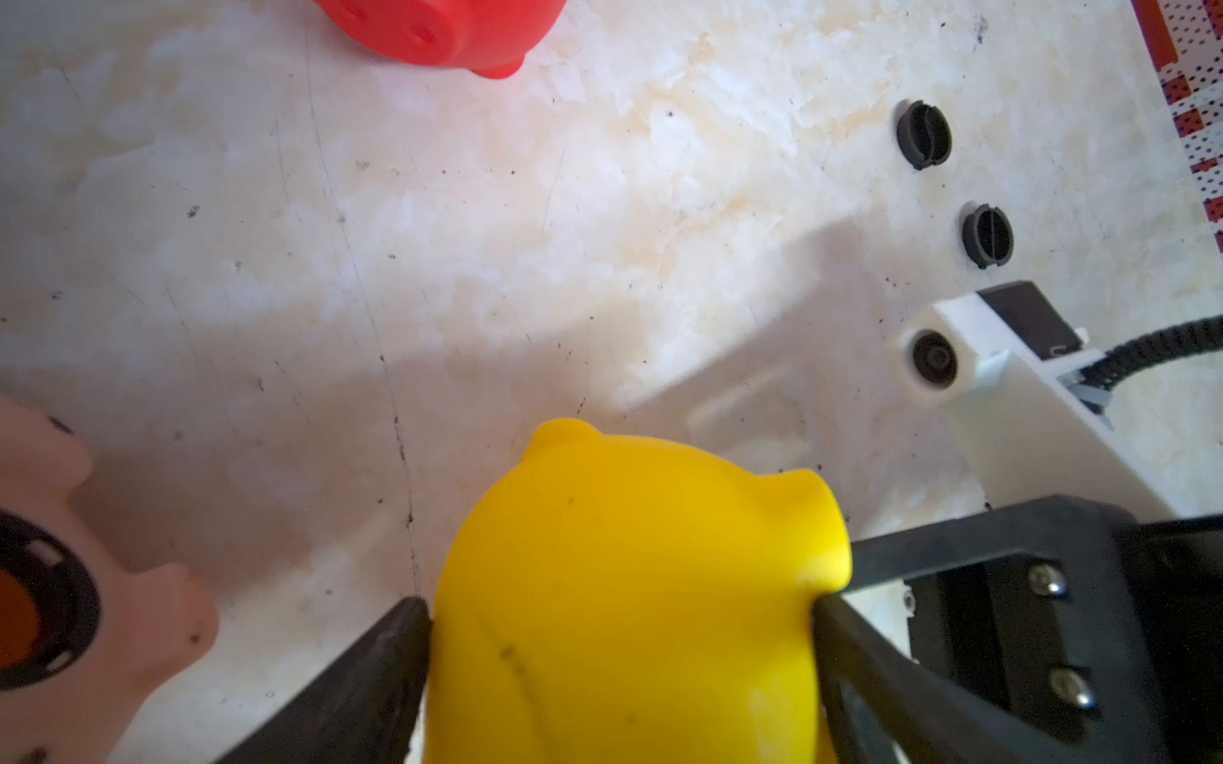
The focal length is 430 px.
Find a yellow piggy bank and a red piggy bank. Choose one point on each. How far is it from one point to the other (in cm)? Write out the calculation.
Yellow piggy bank: at (639, 568), depth ≈ 7.9 cm
Red piggy bank: at (478, 35), depth ≈ 12.5 cm
Gap in the image plane ≈ 13.4 cm
Depth gap = 12.5 − 7.9 = 4.6 cm
Total distance = √(gap in the image plane² + depth gap²) = √(13.4² + 4.6²) = 14.2 cm
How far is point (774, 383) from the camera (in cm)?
20.5
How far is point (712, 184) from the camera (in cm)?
20.4
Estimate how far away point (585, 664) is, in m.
0.074
